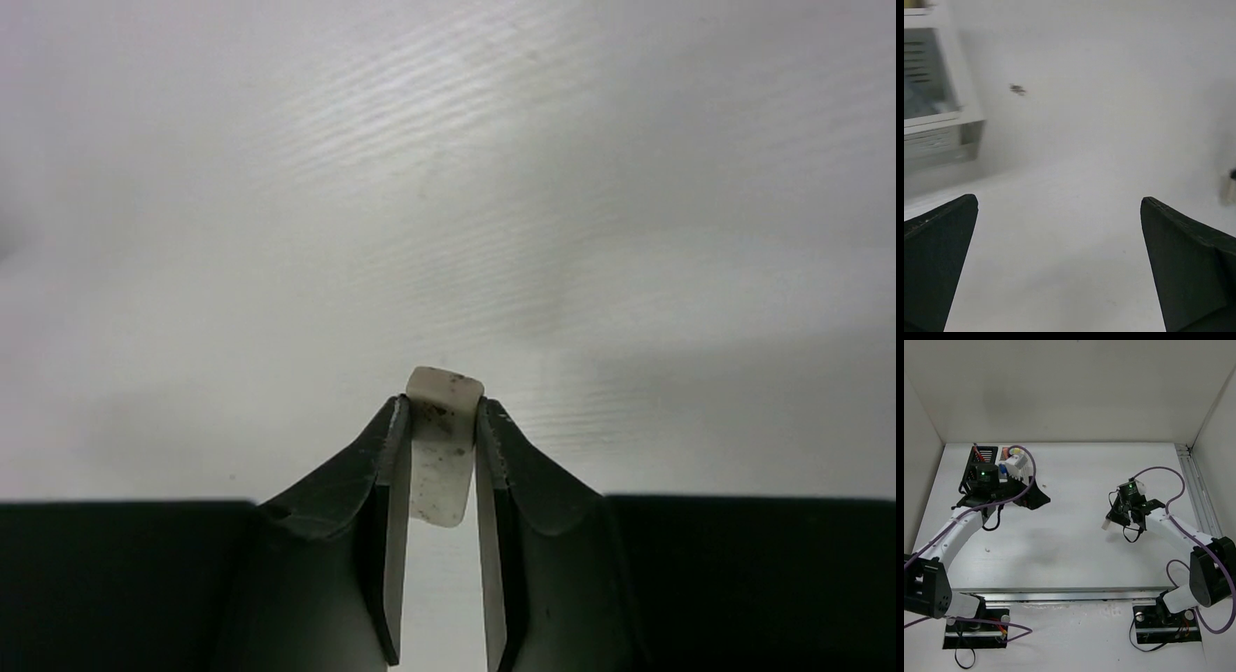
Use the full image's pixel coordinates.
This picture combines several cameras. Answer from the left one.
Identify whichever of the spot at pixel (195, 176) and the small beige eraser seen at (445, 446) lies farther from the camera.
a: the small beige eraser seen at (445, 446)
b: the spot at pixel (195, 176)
b

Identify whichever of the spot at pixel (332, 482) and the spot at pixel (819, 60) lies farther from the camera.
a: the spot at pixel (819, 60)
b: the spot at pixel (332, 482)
a

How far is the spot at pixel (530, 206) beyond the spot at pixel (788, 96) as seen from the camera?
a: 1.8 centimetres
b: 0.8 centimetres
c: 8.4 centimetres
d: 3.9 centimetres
d

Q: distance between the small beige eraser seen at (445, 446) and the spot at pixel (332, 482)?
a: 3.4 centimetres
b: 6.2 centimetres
b

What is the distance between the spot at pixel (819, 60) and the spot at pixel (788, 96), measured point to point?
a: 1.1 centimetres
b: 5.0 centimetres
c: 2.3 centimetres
a

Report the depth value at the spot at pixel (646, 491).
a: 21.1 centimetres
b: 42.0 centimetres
a

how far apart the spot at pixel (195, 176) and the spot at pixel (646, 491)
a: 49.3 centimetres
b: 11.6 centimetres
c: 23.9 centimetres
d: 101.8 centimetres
c

